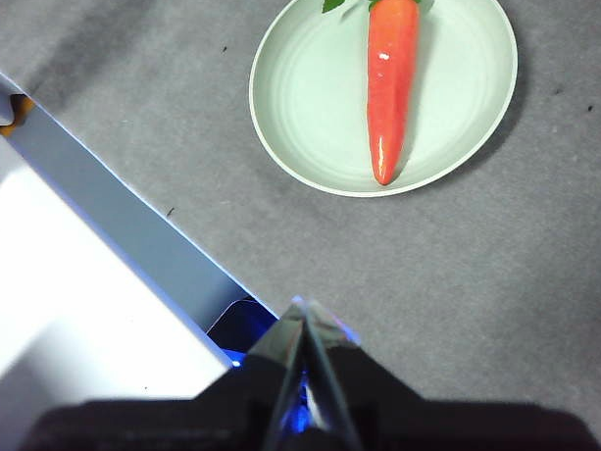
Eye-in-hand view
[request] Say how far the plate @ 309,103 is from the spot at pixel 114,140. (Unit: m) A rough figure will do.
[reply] distance from the plate @ 309,103 to the spot at pixel 114,140 is roughly 0.19m
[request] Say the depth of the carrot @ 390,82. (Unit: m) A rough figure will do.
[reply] The depth of the carrot @ 390,82 is 0.32m.
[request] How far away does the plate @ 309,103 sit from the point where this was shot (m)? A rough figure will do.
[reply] The plate @ 309,103 appears at a camera distance of 0.37m.
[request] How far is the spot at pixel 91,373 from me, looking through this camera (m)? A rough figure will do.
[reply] The camera is separated from the spot at pixel 91,373 by 0.36m.
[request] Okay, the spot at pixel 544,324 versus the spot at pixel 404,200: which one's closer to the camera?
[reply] Weighing the spot at pixel 544,324 against the spot at pixel 404,200 for camera distance, the nearer is the spot at pixel 544,324.
